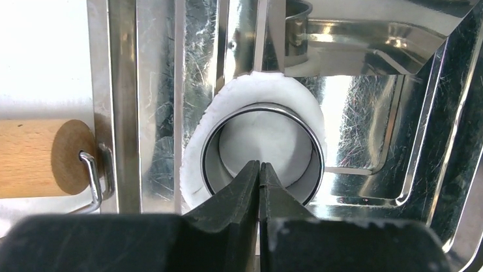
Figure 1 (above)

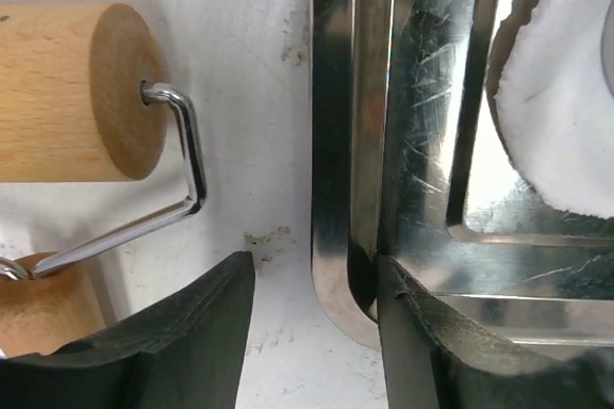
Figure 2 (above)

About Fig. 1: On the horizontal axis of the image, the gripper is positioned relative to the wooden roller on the right.
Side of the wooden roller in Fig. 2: left.
